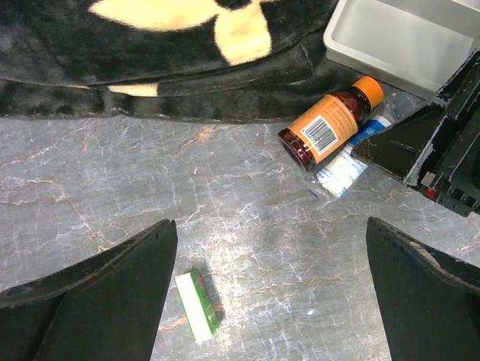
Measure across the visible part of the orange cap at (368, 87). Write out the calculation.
Real span ≈ 2.7 cm
Edges: (361, 78), (380, 102)
Apparent span = √((380 − 361)² + (102 − 78)²) = 31 px
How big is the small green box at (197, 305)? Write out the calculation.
Real span ≈ 5.8 cm
Edges: (185, 273), (210, 338)
Apparent span = √((210 − 185)² + (338 − 273)²) = 70 px
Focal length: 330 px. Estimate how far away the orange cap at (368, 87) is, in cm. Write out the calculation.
Depth = focal length × real span ÷ apparent span = 330 × 2.7 ÷ 31 = 28.7 cm
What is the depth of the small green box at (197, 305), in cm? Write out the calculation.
Depth = focal length × real span ÷ apparent span = 330 × 5.8 ÷ 70 = 27.3 cm
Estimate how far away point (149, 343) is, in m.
0.12
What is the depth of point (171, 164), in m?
0.33
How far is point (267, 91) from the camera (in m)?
0.33
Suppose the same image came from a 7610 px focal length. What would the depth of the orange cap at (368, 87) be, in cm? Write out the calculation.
Depth = focal length × real span ÷ apparent span = 7610 × 2.7 ÷ 31 = 662.8 cm
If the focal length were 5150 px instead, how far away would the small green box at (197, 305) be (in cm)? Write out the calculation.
Depth = focal length × real span ÷ apparent span = 5150 × 5.8 ÷ 70 = 426.7 cm
